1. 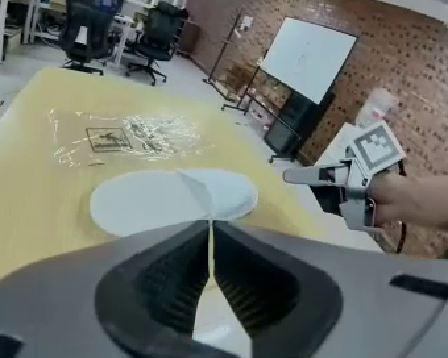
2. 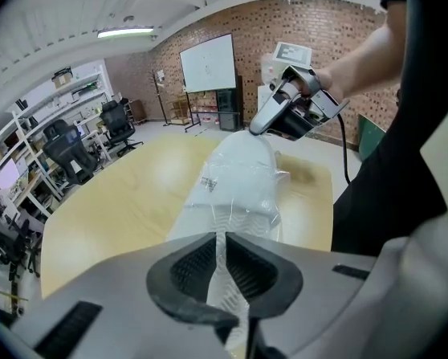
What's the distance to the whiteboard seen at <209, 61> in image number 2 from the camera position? The whiteboard seen at <209, 61> in image number 2 sits about 1549mm away.
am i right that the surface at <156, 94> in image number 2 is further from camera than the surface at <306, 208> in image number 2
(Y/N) Y
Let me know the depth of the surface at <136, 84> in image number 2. Roughly 3247mm from the viewpoint.
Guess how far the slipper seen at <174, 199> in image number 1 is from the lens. About 288mm from the camera.
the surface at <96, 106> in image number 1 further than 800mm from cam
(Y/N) N
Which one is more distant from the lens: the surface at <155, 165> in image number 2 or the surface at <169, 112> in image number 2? The more distant is the surface at <169, 112> in image number 2.
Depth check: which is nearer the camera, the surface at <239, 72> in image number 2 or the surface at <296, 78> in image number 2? Going with the surface at <296, 78> in image number 2.
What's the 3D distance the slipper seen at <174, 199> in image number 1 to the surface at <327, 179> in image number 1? My estimate is 238mm.
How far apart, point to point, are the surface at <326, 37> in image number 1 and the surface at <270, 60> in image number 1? Looks like 853mm.
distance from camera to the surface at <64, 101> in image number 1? About 332mm.
